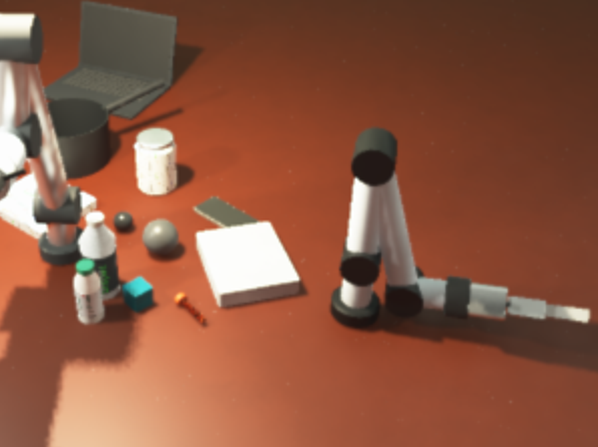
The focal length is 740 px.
Query: In this image, which is closer: the bottle at pixel (89,293) or the point at (237,181)?
Result: The bottle at pixel (89,293).
Query: In this image, which is closer: the box at pixel (245,265) or the pot at pixel (83,119)?
Result: The box.
Query: In this image, which is closer: the jar at pixel (155,161) or the point at (201,47)?
Result: The jar at pixel (155,161).
Query: In this image, which is closer: the point at (127,77) or the point at (324,229)?
Result: The point at (324,229).
Query: In this image, which is closer: the point at (63,129) or the point at (364,313)?
Result: The point at (364,313).
Query: Measure how far the bottle at pixel (89,293) and the jar at pixel (155,161) are from each other.
Result: 1.4ft.
